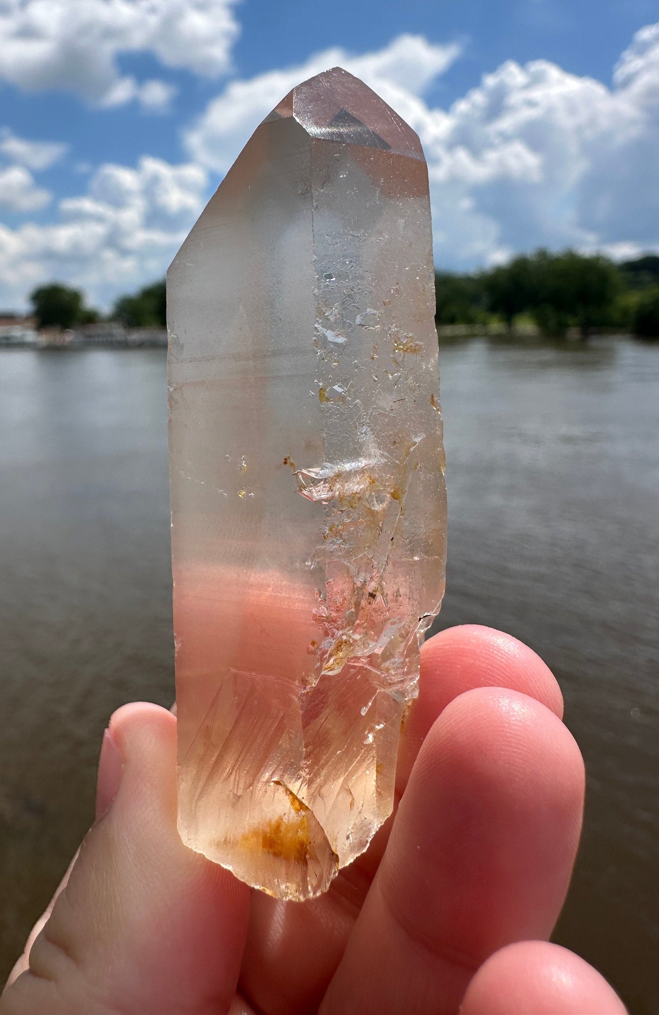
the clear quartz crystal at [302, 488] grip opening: 1 inch.
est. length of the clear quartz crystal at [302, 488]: 4 inches.
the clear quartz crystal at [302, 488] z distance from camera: 4 inches.
